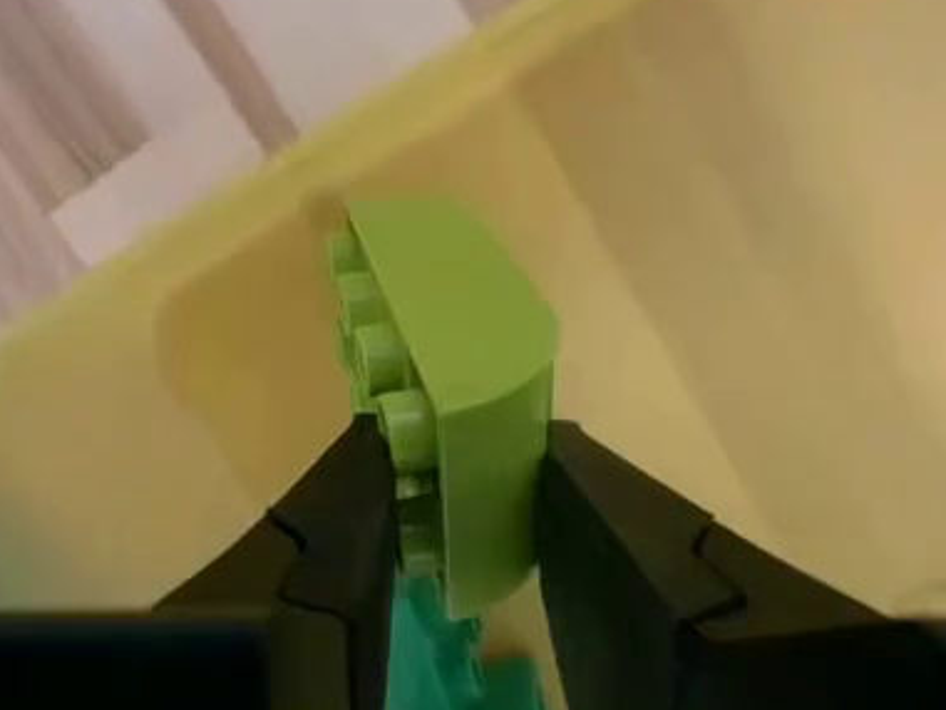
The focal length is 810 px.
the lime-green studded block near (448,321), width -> 1.9 cm
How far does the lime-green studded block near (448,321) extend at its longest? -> 6.1 cm
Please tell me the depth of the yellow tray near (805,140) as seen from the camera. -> 13.9 cm
